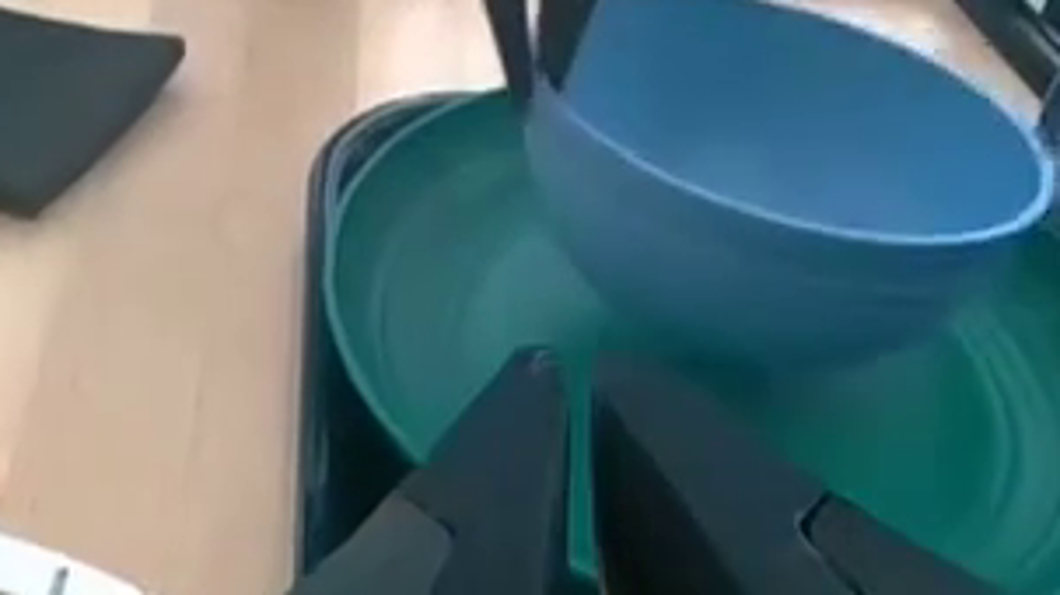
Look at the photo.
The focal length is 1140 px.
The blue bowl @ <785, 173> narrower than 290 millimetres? yes
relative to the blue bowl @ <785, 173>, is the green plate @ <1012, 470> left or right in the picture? right
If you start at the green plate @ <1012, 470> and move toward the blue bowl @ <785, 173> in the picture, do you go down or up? up
